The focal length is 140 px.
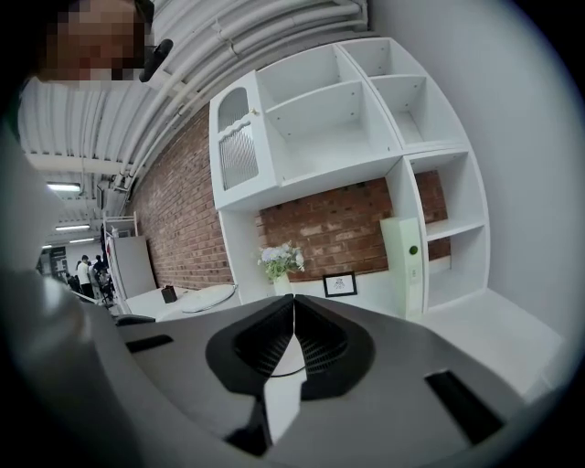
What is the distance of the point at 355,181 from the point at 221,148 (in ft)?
2.020

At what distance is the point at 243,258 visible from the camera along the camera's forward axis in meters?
0.626

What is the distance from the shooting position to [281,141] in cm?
59.0

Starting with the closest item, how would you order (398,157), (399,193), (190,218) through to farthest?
(398,157)
(399,193)
(190,218)

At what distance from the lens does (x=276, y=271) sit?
0.532 m

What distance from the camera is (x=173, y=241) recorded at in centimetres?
127.8

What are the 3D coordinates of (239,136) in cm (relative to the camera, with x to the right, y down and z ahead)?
(-22.6, -37.5, 49.3)

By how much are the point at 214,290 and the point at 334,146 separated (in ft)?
2.500

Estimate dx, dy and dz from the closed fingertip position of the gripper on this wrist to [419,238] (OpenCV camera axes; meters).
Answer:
(0.366, -0.020, 0.206)

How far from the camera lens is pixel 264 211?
842 millimetres

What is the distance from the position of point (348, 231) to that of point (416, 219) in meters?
0.385

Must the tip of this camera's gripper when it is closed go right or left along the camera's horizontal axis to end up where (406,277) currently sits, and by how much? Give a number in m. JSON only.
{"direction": "right", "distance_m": 0.343}

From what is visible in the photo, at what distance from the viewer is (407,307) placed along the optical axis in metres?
0.326

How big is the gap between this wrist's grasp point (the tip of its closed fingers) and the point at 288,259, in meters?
0.444

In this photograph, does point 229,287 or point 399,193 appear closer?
point 229,287

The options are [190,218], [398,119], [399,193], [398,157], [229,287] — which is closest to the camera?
[229,287]

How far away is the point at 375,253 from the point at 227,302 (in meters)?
0.691

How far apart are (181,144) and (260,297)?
180.5 centimetres

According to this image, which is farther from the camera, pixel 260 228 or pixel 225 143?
pixel 260 228

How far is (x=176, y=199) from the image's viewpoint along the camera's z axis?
1.210 m

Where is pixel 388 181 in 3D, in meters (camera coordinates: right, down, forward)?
(0.419, -0.200, 0.525)

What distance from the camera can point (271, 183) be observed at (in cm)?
44.4

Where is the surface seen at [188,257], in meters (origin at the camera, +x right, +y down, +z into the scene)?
(-1.051, 0.309, 1.174)

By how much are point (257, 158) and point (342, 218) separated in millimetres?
497

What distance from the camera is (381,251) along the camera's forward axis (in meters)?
0.639

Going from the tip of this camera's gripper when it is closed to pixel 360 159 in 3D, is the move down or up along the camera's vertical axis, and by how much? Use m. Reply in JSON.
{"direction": "up", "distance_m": 0.259}

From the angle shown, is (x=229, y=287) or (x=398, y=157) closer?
(x=229, y=287)
